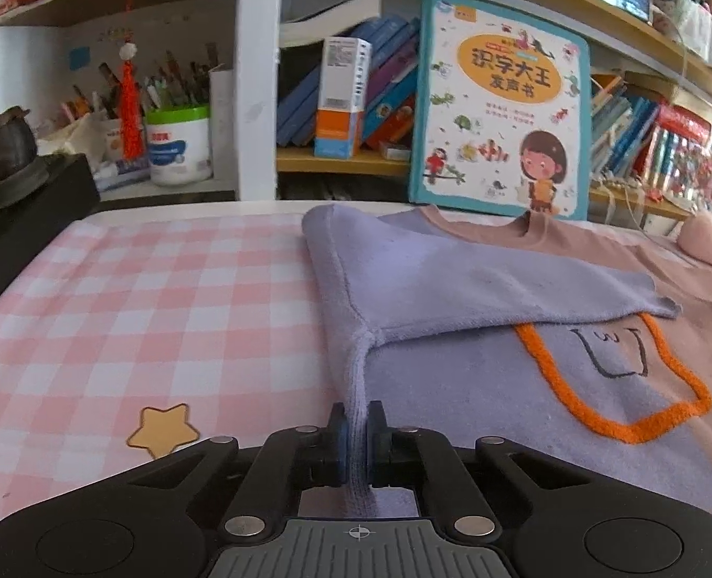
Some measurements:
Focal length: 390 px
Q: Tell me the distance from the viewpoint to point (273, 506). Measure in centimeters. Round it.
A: 6 centimeters
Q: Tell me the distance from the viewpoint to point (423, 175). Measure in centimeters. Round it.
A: 42 centimeters
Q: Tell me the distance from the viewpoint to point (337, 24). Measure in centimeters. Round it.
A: 37 centimeters
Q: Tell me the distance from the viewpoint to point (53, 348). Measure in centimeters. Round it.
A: 19 centimeters
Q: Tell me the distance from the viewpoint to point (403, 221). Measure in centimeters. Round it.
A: 36 centimeters
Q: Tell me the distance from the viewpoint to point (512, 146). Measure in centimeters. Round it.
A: 42 centimeters
